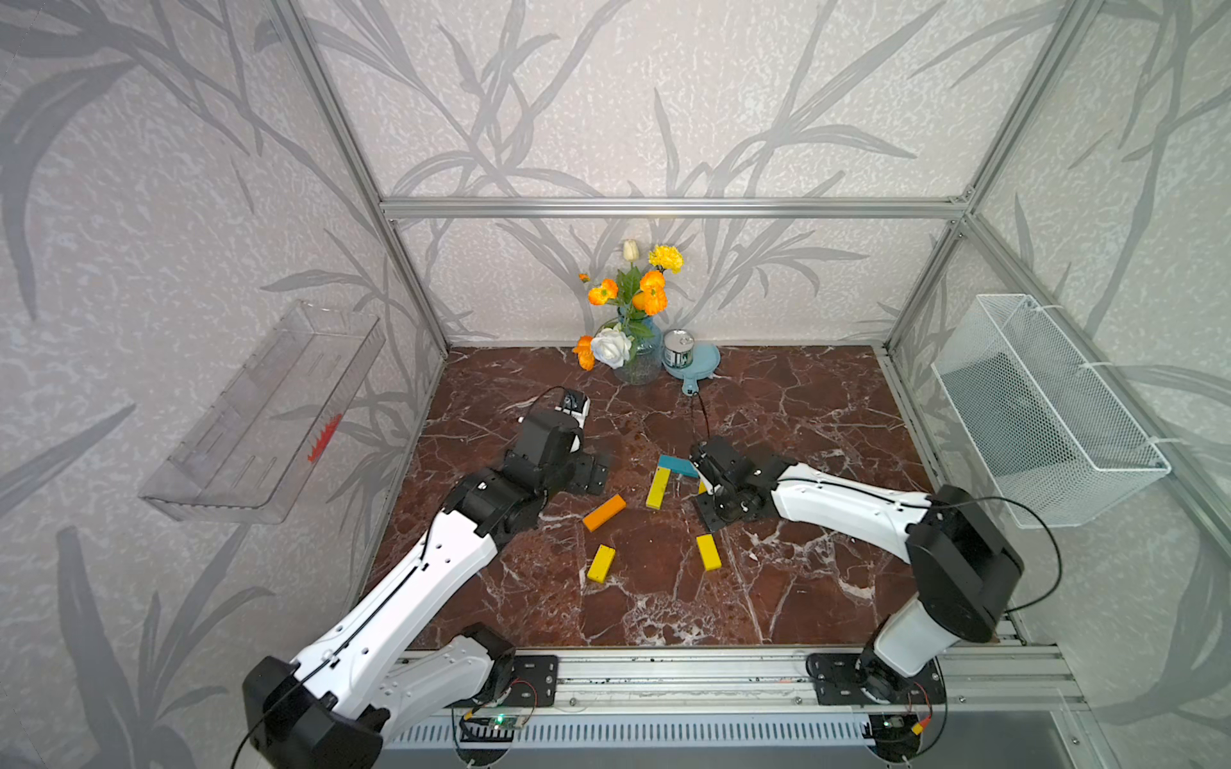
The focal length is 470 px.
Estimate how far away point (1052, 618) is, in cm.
79.1
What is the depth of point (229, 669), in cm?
64.6
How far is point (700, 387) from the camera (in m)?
1.12
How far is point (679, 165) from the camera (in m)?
0.92
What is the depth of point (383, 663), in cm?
42.0
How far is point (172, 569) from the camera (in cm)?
57.2
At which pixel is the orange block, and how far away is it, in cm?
(613, 507), 94.0 cm
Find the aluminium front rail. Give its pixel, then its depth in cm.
(663, 679), 76.5 cm
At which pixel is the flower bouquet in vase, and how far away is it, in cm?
(630, 343), 84.8 cm
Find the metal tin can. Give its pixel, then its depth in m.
(679, 344), 1.163 m
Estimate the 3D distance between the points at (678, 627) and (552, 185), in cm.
86.3
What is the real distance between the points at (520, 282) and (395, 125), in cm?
38.4
